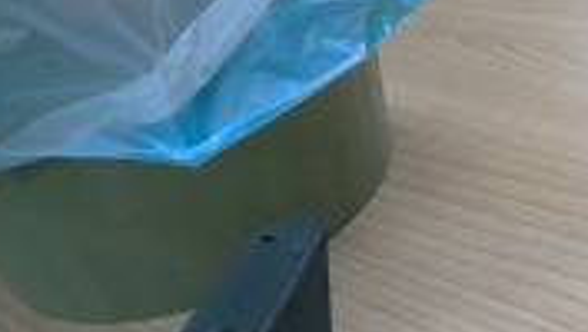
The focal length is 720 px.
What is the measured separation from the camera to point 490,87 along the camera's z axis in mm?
320

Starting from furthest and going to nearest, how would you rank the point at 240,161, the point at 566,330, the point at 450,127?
1. the point at 450,127
2. the point at 240,161
3. the point at 566,330

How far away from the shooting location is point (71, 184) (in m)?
0.225

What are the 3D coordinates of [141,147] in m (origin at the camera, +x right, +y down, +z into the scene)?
(-0.038, -0.004, 0.202)

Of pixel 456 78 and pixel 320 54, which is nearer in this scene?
pixel 320 54

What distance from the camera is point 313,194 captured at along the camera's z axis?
0.250 m

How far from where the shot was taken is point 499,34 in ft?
1.203

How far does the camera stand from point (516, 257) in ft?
0.716

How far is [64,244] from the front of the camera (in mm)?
240

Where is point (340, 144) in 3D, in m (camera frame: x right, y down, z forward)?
(0.017, -0.007, 0.255)

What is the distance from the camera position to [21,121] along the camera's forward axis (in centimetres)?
20.8

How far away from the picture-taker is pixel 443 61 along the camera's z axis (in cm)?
35.8

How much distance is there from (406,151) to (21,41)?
0.150 metres

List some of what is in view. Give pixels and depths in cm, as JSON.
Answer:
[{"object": "olive-green wall", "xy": [161, 230], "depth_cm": 23.5}]

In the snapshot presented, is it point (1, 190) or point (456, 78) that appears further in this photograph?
point (456, 78)

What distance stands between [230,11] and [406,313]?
0.098 meters

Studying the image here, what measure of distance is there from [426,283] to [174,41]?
101 mm
